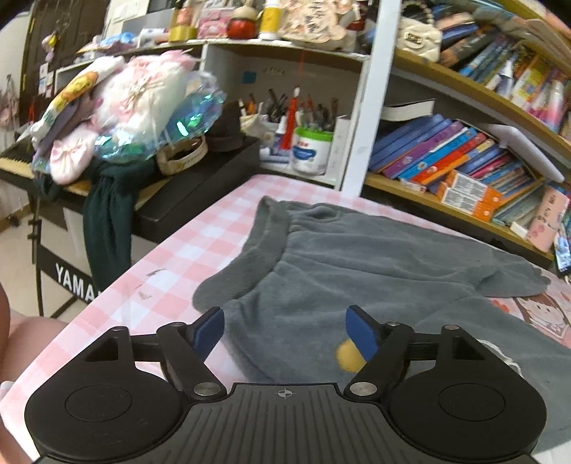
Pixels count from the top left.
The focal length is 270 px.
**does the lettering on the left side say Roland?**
No, it says YAMAHA.

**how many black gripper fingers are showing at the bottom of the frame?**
There are two black gripper fingers.

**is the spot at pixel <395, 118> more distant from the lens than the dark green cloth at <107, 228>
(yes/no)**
yes

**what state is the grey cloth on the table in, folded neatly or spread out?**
Spread out and rumpled

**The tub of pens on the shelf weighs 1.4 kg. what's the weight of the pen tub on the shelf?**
1.4 kg

